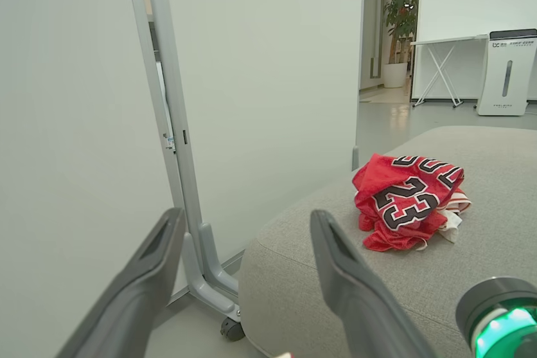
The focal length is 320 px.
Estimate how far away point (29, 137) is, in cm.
54.0
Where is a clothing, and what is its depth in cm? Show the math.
Pixel: (407, 185)
Edge pixels: (407, 156), (417, 243)
Span in pixels = sqrt((417 - 407)**2 + (243 - 156)**2) = 88 px
Actual span ~ 13.0 cm
Distance from the camera = focal length * actual span / span in pixels = 320 * 13.0 / 88 = 47.3 cm
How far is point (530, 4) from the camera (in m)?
2.58
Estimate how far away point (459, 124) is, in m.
2.74
